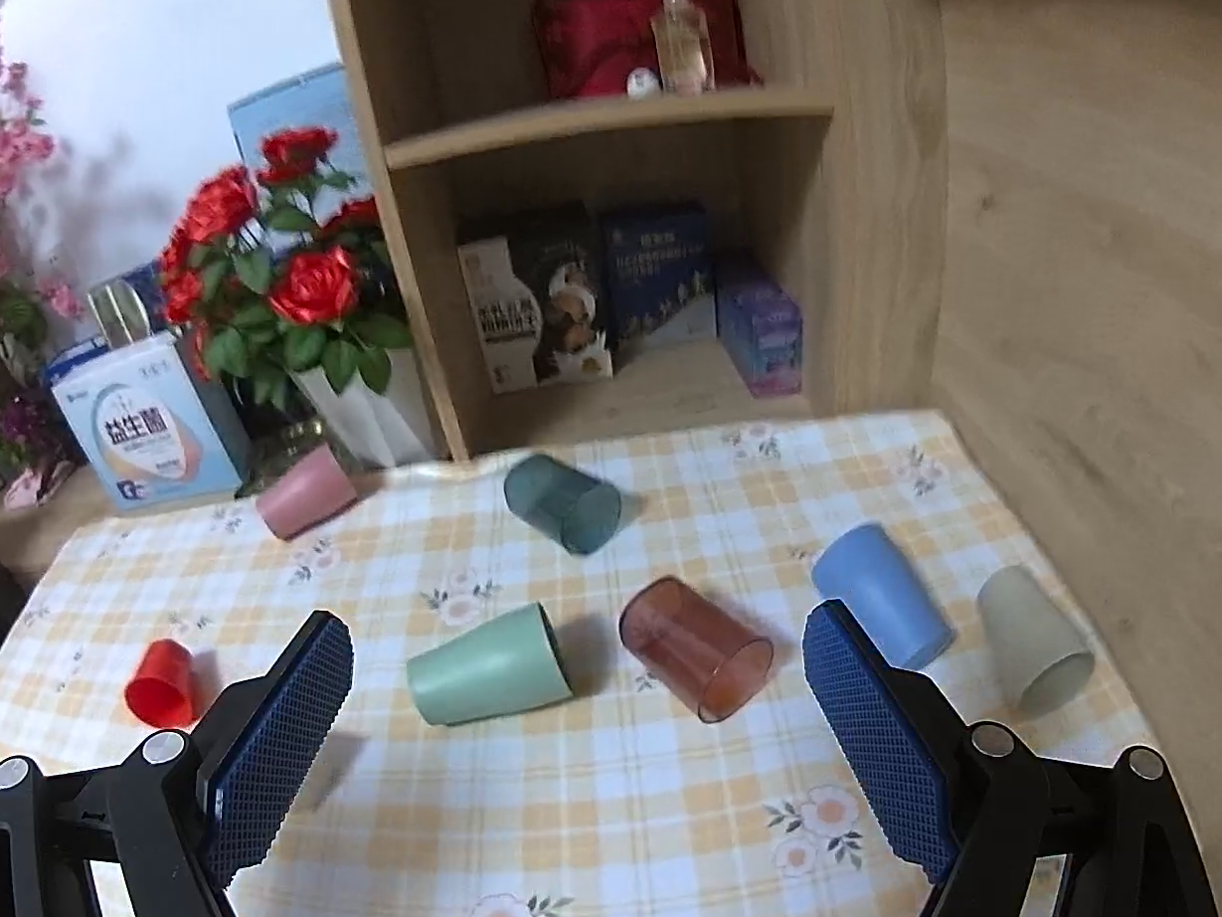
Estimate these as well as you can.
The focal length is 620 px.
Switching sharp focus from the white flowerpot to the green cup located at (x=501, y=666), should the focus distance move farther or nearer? nearer
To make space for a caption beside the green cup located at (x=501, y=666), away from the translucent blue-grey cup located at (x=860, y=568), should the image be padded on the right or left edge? left
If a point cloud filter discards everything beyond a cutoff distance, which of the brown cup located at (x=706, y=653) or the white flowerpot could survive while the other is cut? the brown cup
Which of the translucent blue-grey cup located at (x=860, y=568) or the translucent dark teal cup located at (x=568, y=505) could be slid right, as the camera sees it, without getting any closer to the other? the translucent blue-grey cup
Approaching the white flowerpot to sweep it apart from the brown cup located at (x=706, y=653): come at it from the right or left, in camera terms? right
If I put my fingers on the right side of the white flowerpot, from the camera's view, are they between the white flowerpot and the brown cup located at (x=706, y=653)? yes
